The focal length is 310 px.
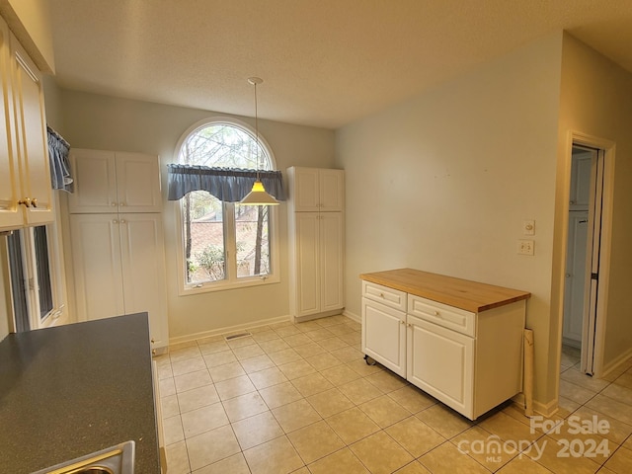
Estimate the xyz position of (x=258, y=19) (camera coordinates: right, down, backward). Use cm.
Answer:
(-36, -137, -193)

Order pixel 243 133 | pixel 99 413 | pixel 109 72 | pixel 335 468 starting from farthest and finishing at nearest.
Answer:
pixel 243 133 > pixel 109 72 > pixel 335 468 > pixel 99 413

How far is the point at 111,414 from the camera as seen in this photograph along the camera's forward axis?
106 cm

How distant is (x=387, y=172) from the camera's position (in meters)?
3.64

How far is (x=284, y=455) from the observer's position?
194cm

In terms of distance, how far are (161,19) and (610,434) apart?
13.1 feet

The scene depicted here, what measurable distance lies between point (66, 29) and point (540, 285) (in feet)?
12.1

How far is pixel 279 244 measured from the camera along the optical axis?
420 cm

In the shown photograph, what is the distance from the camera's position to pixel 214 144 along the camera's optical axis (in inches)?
150

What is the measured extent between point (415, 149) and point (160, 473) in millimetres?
3247

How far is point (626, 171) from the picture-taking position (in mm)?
2668

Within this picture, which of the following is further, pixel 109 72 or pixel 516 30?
pixel 109 72

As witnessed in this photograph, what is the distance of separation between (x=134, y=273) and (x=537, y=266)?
356 centimetres

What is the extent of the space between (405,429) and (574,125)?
8.13 feet

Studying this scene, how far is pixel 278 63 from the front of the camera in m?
2.50

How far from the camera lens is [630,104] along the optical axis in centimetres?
266

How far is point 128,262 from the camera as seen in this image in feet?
10.0

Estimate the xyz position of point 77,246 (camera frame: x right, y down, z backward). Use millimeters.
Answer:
(-2231, 88, -2865)

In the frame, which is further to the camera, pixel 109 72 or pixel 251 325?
pixel 251 325

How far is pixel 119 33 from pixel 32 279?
5.81 ft

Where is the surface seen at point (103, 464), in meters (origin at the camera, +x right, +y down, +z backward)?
(-0.60, 0.64, -0.86)

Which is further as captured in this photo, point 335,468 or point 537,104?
point 537,104

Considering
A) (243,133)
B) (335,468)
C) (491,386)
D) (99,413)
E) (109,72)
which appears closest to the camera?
(99,413)
